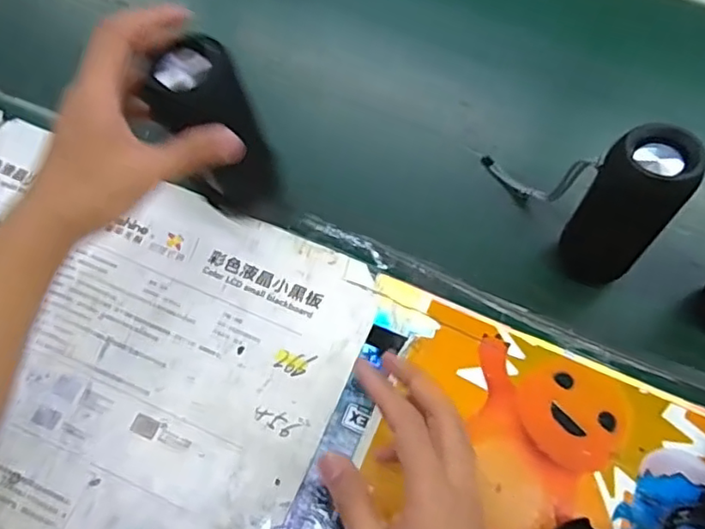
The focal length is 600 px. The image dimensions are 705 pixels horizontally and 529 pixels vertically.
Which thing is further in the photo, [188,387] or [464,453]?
[188,387]

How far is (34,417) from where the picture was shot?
462 mm

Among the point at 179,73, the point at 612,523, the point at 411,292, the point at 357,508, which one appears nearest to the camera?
the point at 357,508

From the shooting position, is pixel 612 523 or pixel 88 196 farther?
pixel 612 523

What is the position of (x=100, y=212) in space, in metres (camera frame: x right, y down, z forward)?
(-0.162, -0.034, 0.384)

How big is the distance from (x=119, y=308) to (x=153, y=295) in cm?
3.0

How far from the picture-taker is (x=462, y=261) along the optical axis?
0.645 metres

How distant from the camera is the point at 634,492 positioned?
461 mm

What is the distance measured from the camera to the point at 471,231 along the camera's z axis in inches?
25.40

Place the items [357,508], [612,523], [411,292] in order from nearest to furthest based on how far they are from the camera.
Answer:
[357,508], [612,523], [411,292]

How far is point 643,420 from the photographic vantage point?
1.609 feet

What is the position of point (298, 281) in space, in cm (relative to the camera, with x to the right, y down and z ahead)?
(-4.7, 1.5, 52.5)

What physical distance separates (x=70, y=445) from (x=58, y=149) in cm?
23.0

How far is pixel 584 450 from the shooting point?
0.471m

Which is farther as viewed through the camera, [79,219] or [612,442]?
[612,442]

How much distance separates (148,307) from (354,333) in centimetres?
17.7

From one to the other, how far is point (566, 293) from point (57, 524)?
18.44 inches

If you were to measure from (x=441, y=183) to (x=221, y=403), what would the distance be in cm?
34.2

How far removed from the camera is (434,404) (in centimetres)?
39.9

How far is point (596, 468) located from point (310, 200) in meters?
0.408

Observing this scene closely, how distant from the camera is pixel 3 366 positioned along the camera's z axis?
0.378 m

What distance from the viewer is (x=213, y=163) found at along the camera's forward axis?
0.410 meters

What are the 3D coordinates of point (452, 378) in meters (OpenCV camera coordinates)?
(0.082, 0.093, 0.491)
